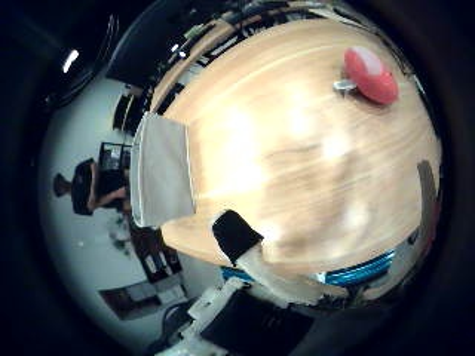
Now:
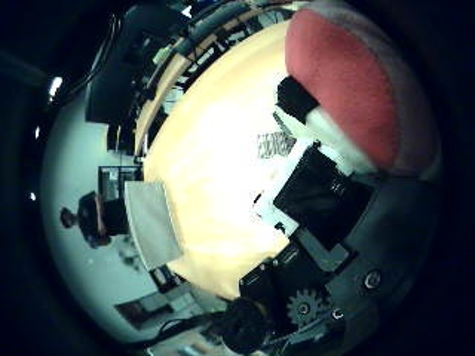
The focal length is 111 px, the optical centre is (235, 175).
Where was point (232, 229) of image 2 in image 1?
[290, 137]
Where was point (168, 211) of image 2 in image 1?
[186, 153]
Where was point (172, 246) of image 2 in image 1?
[184, 197]
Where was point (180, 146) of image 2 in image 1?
[219, 83]
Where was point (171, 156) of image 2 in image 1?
[204, 96]
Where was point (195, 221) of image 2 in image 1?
[230, 149]
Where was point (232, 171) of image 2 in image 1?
[288, 85]
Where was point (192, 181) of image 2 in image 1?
[234, 105]
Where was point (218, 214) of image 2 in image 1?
[272, 125]
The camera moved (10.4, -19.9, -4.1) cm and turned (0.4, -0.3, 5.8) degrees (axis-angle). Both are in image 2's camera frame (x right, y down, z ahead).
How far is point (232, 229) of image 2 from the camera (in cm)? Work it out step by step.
Match in image 1: (290, 137)
Lens distortion: too large to triangulate
Depth by eye ~ 23.0 cm
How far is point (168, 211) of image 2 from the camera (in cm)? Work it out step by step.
Match in image 1: (186, 153)
Lens distortion: too large to triangulate
Depth by eye ~ 39.6 cm
